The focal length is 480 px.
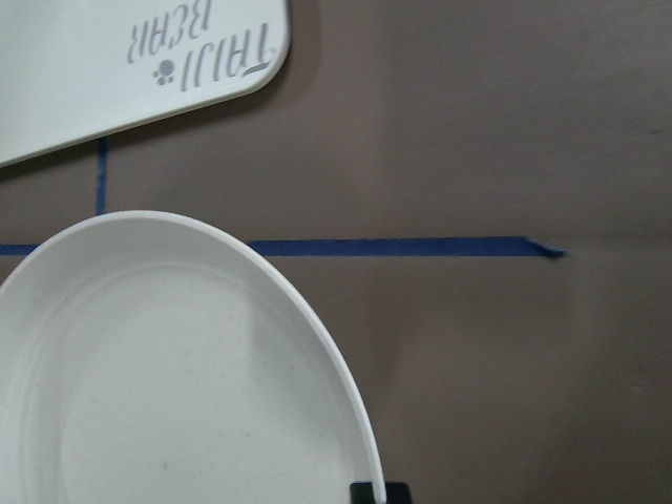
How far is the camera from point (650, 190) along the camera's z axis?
0.223 meters

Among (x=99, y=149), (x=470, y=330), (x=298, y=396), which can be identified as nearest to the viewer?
(x=298, y=396)

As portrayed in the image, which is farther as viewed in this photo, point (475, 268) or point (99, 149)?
point (99, 149)

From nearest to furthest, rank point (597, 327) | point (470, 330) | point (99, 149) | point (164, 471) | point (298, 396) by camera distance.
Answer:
point (298, 396) → point (164, 471) → point (597, 327) → point (470, 330) → point (99, 149)

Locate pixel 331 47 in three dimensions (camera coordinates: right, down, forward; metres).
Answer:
(-0.003, -0.124, 0.297)

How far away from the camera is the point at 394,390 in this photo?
0.271 metres

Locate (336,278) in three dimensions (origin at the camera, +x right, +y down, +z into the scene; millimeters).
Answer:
(0, 17, 290)

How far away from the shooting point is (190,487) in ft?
0.637

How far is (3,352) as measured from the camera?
218 millimetres

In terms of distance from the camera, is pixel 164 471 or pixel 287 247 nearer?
pixel 164 471

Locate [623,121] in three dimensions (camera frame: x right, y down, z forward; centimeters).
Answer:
(13.6, -6.1, 23.0)

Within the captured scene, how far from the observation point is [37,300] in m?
0.212

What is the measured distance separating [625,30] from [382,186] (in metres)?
0.140

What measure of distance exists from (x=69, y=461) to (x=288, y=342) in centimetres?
13.1

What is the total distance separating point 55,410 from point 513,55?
286 millimetres

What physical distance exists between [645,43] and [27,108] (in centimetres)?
45.5

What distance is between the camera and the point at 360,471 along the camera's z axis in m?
0.165

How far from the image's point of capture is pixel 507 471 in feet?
0.795

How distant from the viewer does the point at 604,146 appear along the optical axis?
0.762ft

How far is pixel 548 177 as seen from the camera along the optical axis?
0.242 metres

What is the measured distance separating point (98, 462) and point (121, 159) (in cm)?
23.3

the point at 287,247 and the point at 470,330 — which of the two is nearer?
the point at 470,330

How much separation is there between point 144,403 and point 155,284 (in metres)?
0.052
